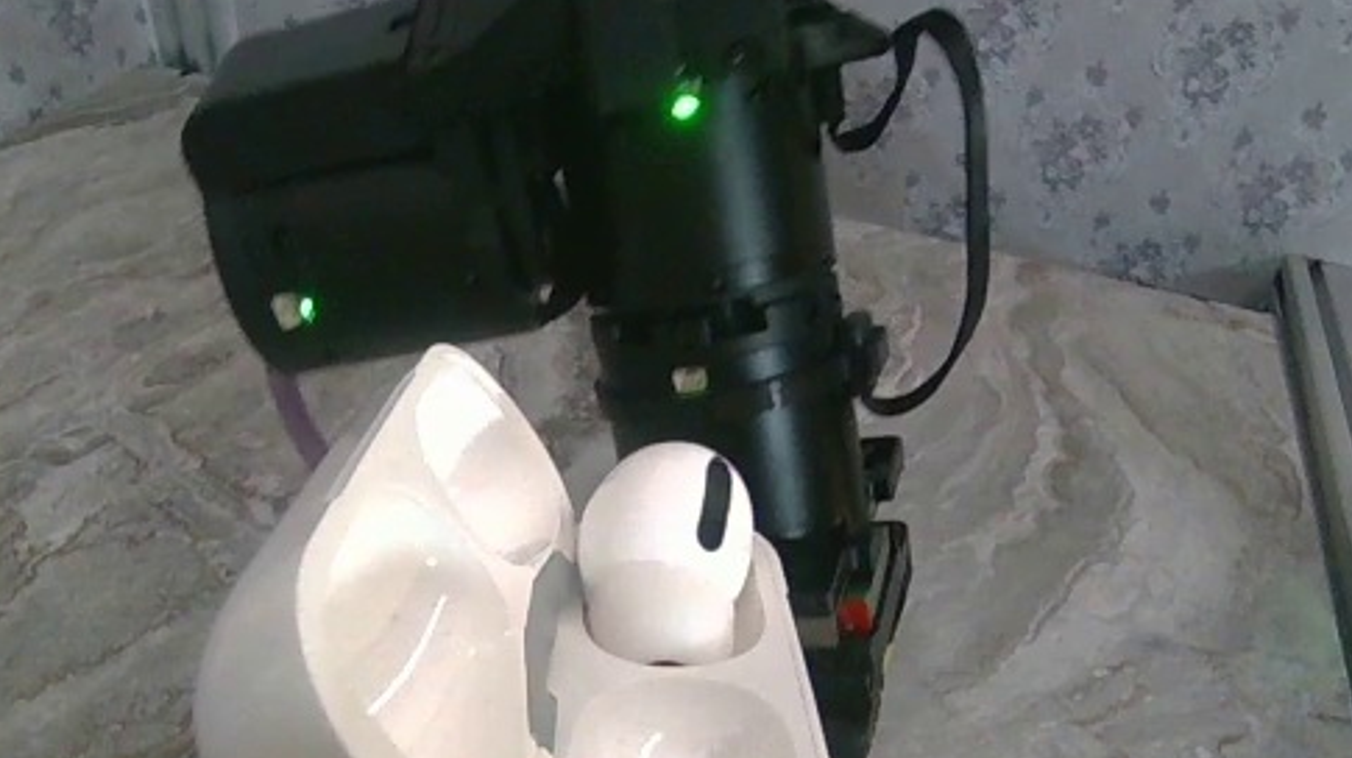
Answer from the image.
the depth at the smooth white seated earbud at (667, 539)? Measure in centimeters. 7.7 cm
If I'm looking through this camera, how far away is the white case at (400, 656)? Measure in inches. 2.5 in
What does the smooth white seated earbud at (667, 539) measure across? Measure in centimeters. 1.2 cm
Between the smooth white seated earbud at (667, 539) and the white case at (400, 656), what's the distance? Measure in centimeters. 2.2 cm
